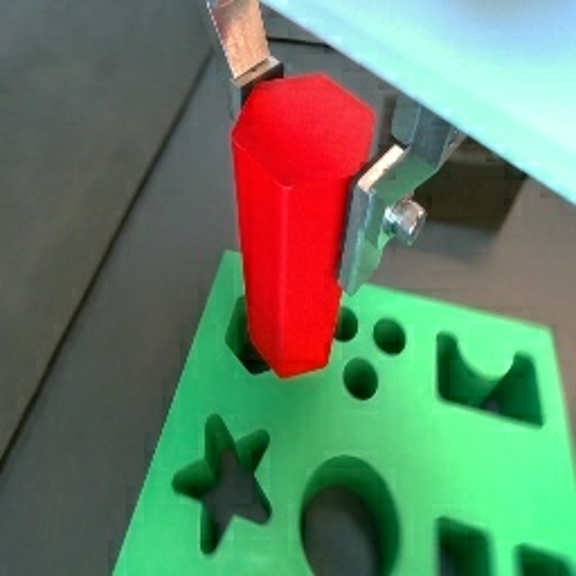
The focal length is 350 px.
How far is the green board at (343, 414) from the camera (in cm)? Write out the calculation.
Real span ≈ 23.8 cm
Opposite edges: (169, 414), (565, 414)
Span in pixels = 565 − 169 = 396 px
Depth = focal length × real span ÷ span in pixels = 350 × 23.8 ÷ 396 = 21.0 cm
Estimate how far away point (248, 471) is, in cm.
23.5
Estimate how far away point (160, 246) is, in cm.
34.1
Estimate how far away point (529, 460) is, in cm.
19.7
